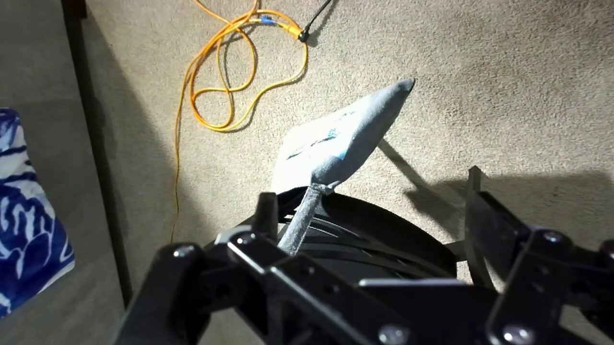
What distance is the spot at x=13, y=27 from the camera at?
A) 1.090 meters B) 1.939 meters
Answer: A) 1.090 meters
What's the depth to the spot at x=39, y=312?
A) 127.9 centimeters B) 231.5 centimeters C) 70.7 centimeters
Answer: A) 127.9 centimeters
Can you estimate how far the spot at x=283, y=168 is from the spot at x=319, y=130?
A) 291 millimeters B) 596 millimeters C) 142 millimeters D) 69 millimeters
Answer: C) 142 millimeters
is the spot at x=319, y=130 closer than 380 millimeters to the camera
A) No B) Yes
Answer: A) No
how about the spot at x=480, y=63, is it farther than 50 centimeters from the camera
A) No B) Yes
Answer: B) Yes
